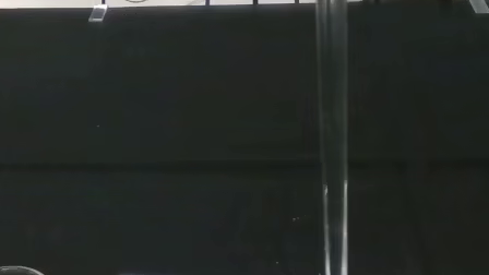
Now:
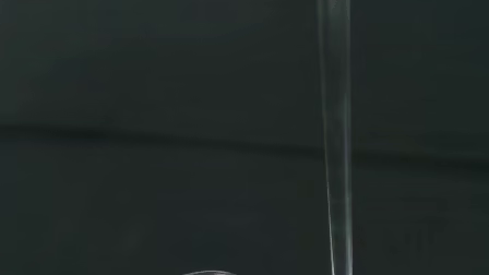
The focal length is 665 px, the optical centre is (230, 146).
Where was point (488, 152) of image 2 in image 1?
[279, 153]
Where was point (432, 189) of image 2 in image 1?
[230, 188]
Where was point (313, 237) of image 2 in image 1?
[125, 238]
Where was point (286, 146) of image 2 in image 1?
[106, 162]
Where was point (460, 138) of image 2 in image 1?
[256, 143]
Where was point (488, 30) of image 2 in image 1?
[287, 51]
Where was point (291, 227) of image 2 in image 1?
[106, 231]
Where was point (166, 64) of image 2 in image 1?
out of view
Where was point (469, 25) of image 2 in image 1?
[272, 48]
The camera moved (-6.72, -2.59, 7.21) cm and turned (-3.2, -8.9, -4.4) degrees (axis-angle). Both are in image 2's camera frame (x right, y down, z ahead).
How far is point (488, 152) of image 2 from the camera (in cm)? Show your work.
Same point in image 1: (279, 153)
Lens distortion: small
With the camera's turn undone = (279, 153) rotated by (3.2, 8.9, 4.4) degrees = (386, 123)
Parallax in x = 386 − 488 = -102 px
Pixels from centre = 386 − 230 = 156 px
Depth = (focal length × move right − pixels from centre × move ahead) / parallax = (665 × (-6.72) − 156 × 7.21) / (-102) = (-4468.8 − 1124.76) / (-102) = -5593.56 / (-102) = 54.8 cm
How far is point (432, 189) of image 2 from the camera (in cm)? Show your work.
Same point in image 1: (230, 188)
Lens distortion: small
With the camera's turn undone = (230, 188) rotated by (3.2, 8.9, 4.4) degrees = (332, 155)
Parallax in x = 332 − 432 = -100 px
Pixels from centre = 332 − 230 = 102 px
Depth = (focal length × move right − pixels from centre × move ahead) / parallax = (665 × (-6.72) − 102 × 7.21) / (-100) = (-4468.8 − 735.42) / (-100) = -5204.22 / (-100) = 52.0 cm
